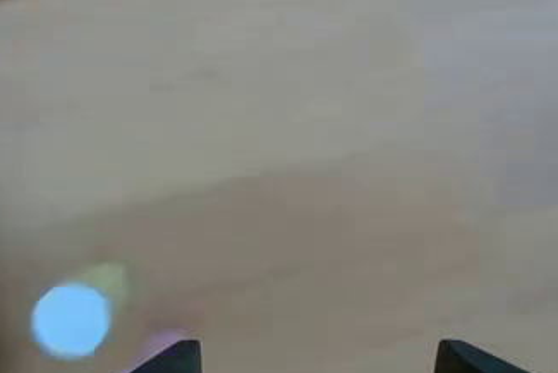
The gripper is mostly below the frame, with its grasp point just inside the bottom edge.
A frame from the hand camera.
How much reach is still needed along the approach axis to get level with the white-capped bottle seen at (69, 320)? In centimetres, please.
8.7 cm
How far should the hand move laterally to line up with the white-capped bottle seen at (69, 320)? In centimetres, please.
8.1 cm left
